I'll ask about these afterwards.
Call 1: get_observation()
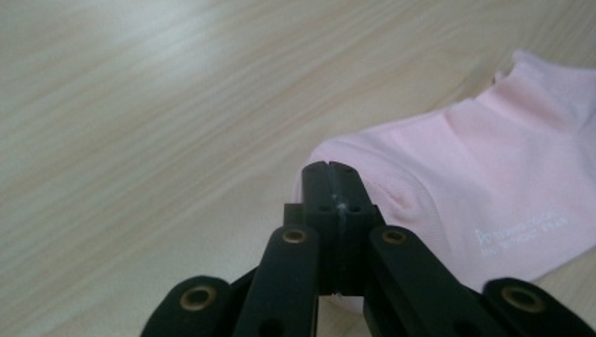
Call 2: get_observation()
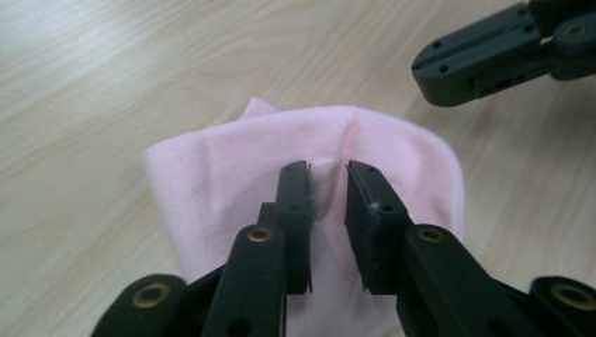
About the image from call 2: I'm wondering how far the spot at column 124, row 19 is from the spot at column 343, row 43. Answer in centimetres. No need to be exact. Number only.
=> 12
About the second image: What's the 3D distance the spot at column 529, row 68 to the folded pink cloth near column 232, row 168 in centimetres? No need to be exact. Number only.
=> 10
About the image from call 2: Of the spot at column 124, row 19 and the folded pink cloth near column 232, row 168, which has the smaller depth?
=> folded pink cloth near column 232, row 168
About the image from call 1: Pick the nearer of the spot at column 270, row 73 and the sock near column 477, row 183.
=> sock near column 477, row 183
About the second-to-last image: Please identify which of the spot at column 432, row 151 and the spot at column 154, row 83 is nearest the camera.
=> spot at column 432, row 151
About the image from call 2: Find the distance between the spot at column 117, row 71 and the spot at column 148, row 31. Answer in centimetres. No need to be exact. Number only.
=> 3
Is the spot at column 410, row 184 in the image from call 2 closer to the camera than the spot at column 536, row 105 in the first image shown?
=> Yes.
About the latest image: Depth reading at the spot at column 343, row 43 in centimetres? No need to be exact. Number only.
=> 17
